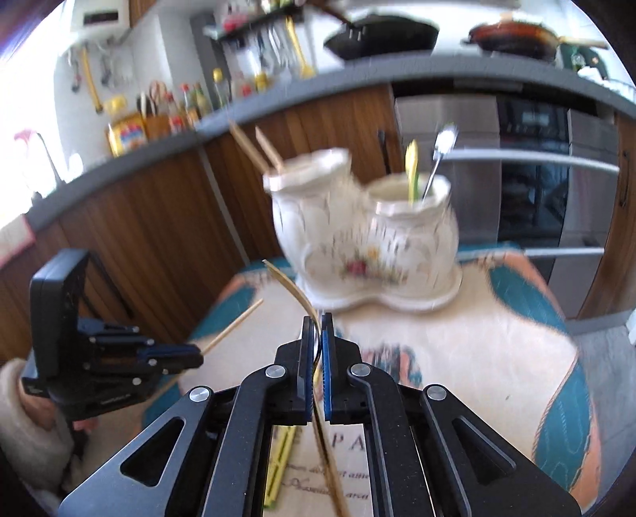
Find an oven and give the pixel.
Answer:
(533, 179)

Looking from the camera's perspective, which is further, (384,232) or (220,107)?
(220,107)

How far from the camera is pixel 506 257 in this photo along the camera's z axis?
24.5 cm

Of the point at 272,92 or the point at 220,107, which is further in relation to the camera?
the point at 220,107

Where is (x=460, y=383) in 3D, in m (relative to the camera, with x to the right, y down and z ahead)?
(0.113, 0.096, 0.153)

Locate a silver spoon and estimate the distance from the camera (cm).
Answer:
(439, 155), 19.1 cm

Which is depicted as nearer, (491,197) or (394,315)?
(394,315)

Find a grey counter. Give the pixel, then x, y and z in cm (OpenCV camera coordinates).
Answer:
(398,68), at (13.5, -32.8, 30.1)

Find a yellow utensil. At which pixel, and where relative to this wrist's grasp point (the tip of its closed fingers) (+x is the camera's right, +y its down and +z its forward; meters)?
[412,167], offset (0.087, -0.126, 0.077)

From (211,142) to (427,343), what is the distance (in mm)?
620

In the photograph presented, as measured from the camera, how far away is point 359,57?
49.2 centimetres

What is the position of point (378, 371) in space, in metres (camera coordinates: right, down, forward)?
(0.021, 0.038, 0.078)

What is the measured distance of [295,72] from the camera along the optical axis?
31.35 inches

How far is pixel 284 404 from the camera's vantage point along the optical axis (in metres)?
0.070

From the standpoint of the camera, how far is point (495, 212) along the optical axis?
1.344 ft

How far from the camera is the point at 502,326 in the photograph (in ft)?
0.582

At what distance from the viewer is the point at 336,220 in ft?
0.653

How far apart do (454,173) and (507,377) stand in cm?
39.1

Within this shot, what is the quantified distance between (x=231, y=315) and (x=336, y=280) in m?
0.158

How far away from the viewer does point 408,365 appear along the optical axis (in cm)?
18.6

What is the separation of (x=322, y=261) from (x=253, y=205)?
1.453 feet

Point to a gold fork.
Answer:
[292, 284]
